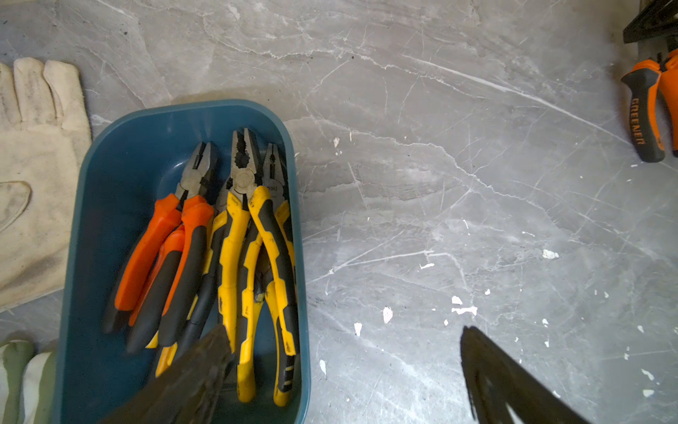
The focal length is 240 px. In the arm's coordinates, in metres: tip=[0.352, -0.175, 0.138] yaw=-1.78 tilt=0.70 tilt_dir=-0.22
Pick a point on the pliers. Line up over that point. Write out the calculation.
Pliers: pixel (168, 292)
Spot straight below the gripper: (341, 296)
Error right in the image: about -0.132 m
Error up in the image: about 0.009 m
Image right, in the arm's axes = (cos(yaw), sin(yaw)) = (cos(-1.78), sin(-1.78)) = (-0.208, -0.978)
Image up, in the arm's axes = (-sin(yaw), cos(yaw)) = (0.978, -0.208)
Move = error right * image right + error up * image up = -0.132 * (-0.208, -0.978) + 0.009 * (0.978, -0.208) = (0.036, 0.127) m
Target = tip + move = (0.352, -0.175) + (0.036, 0.127) = (0.388, -0.048) m
Distance to move = sqrt(0.036^2 + 0.127^2) = 0.132 m
Lined up before the move (within 0.02 m)? 0.132 >= 0.02, so no
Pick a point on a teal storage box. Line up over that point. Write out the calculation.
Teal storage box: pixel (137, 156)
Spot straight below the gripper: (341, 296)
Error right in the image: about -0.181 m
Error up in the image: about 0.117 m
Image right, in the arm's axes = (cos(yaw), sin(yaw)) = (cos(-1.78), sin(-1.78)) = (-0.208, -0.978)
Image up, in the arm's axes = (-sin(yaw), cos(yaw)) = (0.978, -0.208)
Move = error right * image right + error up * image up = -0.181 * (-0.208, -0.978) + 0.117 * (0.978, -0.208) = (0.152, 0.153) m
Target = tip + move = (0.352, -0.175) + (0.152, 0.153) = (0.504, -0.022) m
Distance to move = sqrt(0.152^2 + 0.153^2) = 0.216 m
Lined up before the move (within 0.02 m)? 0.216 >= 0.02, so no
